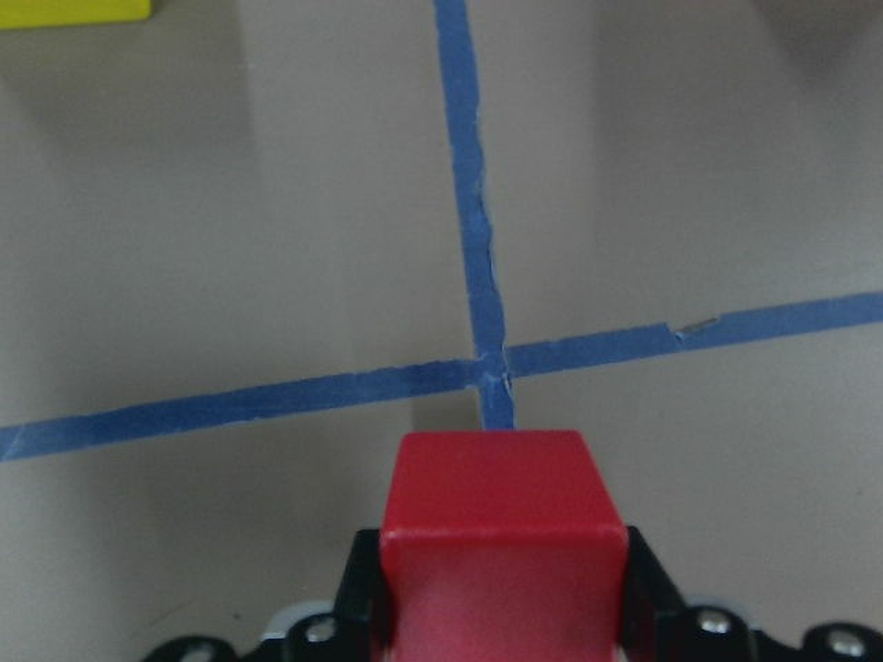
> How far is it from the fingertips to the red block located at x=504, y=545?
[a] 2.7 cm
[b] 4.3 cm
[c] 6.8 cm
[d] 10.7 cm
a
